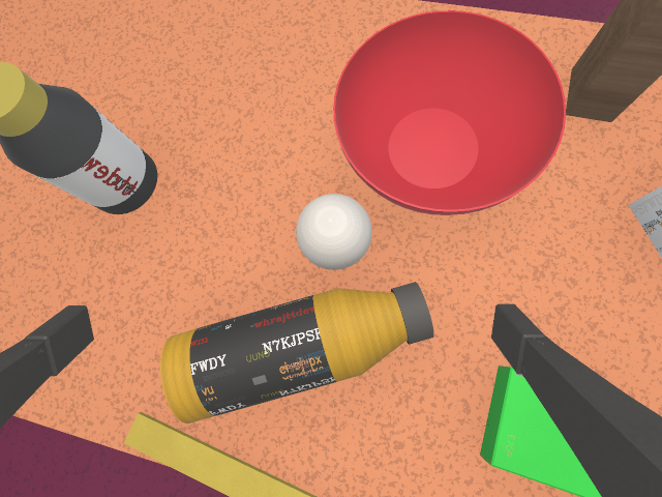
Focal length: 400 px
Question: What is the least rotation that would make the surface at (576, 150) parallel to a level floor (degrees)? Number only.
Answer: 0

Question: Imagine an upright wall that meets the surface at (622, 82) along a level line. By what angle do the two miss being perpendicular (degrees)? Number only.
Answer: 90

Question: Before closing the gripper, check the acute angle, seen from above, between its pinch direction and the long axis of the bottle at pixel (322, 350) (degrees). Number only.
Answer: 15

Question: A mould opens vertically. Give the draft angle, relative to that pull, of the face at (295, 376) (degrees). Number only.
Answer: 50

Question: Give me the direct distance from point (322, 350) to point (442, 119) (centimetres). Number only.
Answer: 16

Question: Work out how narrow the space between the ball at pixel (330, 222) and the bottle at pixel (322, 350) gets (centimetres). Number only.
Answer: 1

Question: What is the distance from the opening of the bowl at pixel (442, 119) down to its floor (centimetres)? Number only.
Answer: 5

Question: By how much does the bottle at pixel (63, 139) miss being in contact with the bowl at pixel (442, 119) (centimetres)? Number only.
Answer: 12

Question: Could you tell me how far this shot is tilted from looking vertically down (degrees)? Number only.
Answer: 15

